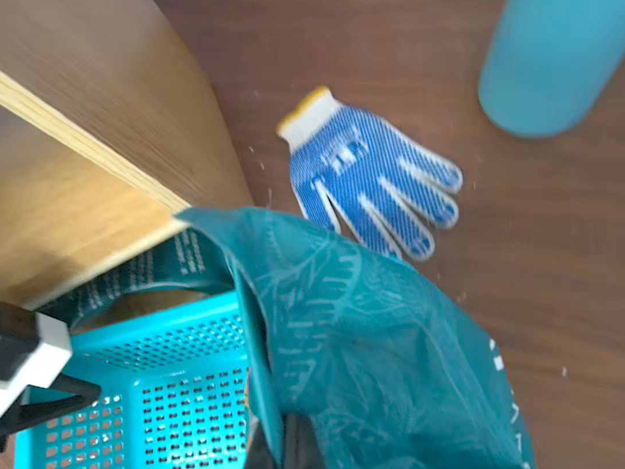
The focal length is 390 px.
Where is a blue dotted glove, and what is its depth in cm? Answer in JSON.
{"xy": [372, 180], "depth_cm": 40.5}
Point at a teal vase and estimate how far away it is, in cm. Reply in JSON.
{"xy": [572, 23], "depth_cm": 26.1}
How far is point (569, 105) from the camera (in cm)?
33.1
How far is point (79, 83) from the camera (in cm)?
18.6
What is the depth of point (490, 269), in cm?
35.1
